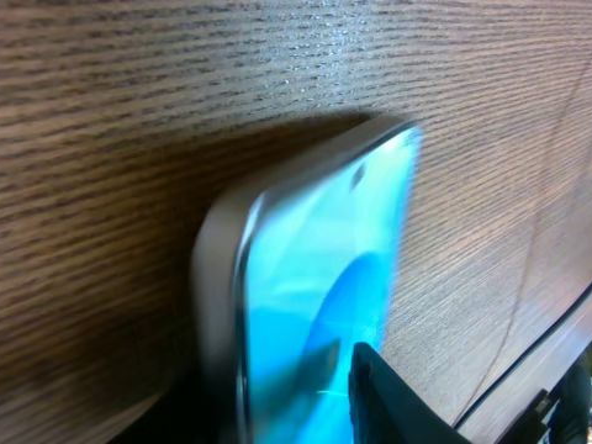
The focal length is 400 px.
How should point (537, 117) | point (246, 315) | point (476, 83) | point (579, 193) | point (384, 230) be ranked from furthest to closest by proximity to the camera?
point (579, 193), point (537, 117), point (476, 83), point (384, 230), point (246, 315)

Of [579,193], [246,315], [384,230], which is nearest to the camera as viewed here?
[246,315]

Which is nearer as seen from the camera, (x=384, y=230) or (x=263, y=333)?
(x=263, y=333)

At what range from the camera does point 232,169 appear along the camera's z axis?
0.077 m

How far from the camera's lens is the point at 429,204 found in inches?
5.16

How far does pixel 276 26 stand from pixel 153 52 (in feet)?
0.077

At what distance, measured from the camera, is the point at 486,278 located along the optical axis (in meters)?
0.195

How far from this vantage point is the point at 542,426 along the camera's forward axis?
47.7 centimetres

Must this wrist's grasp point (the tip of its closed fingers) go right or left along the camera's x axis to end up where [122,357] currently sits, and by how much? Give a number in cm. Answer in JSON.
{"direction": "left", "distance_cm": 3.2}

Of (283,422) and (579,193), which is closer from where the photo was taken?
(283,422)

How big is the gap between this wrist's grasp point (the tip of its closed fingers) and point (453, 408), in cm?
20.9

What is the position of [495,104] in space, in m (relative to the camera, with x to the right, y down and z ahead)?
(0.066, -0.039, 0.133)

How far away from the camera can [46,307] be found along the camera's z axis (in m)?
0.065

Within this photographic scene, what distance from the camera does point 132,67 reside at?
59mm

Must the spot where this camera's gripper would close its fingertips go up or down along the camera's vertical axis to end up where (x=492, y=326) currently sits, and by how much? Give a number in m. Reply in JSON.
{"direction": "down", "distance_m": 0.028}

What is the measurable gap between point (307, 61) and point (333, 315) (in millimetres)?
52

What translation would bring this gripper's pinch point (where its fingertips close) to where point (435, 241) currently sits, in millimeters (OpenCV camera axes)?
(52, -27, 49)

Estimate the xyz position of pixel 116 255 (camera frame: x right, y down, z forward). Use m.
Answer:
(-0.031, 0.006, 0.069)

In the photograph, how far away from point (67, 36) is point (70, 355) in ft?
0.174

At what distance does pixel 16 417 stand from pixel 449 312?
0.163 meters

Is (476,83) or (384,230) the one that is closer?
(384,230)

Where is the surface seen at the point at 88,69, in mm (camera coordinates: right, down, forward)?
(-29, -21, 55)

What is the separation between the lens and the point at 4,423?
68 millimetres

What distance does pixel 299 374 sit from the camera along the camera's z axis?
0.262ft

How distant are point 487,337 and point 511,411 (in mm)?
247

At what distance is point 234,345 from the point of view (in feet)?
0.211

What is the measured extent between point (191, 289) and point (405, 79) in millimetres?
71
